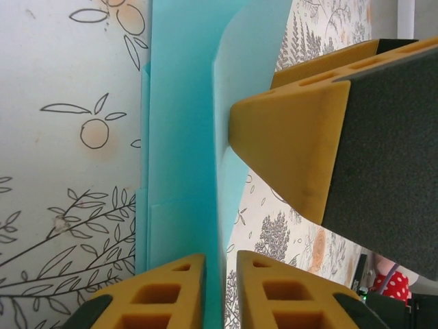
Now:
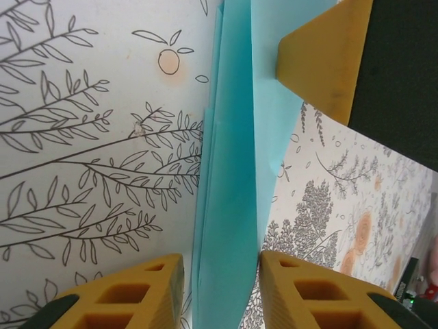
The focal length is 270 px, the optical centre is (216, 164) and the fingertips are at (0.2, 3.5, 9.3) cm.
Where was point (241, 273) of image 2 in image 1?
out of view
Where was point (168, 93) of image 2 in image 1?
[96, 171]
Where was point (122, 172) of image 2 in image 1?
[42, 282]
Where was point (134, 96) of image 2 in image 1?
[50, 186]
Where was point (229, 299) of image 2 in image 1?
out of view
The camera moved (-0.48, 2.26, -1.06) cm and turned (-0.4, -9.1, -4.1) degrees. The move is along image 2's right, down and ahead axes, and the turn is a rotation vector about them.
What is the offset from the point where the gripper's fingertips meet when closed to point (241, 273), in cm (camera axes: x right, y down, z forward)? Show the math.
In image 1: out of view, so can't triangulate
Estimated depth ≈ 11.0 cm
Right of the camera = (x - centre x) × depth / focal length = (241 - 216) × 11.0 / 270 = 1.0 cm
Down from the camera = (y - centre y) × depth / focal length = (273 - 164) × 11.0 / 270 = 4.4 cm
From the fingertips = (right, down, depth) - fingertips = (1.0, 4.4, 11.0) - (0.2, 3.5, 9.3) = (0.8, 0.9, 1.7) cm
Between the fingers? maybe
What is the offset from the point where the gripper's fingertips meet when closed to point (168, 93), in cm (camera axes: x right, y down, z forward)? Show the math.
In image 1: (96, 171)
Lens distortion: small
Corrected for the turn = (96, 171) rotated by (0.4, 9.1, 4.1) degrees = (144, 162)
Shift in y = 162 - 93 = 69 px
Pixels from centre = 162 - 164 = -2 px
Depth = (focal length × move down - pixels from centre × move ahead) / shift = (270 × 2.26 - (-2) × (-1.06)) / 69 = (610.2 - 2.12) / 69 = 608.08 / 69 = 8.8 cm
Right of the camera = (x - centre x) × depth / focal length = (168 - 216) × 8.8 / 270 = -1.6 cm
Down from the camera = (y - centre y) × depth / focal length = (93 - 164) × 8.8 / 270 = -2.3 cm
From the fingertips = (right, down, depth) - fingertips = (-1.6, -2.3, 8.8) - (0.2, 3.5, 9.3) = (-1.8, -5.8, -0.5) cm
Between the fingers? no
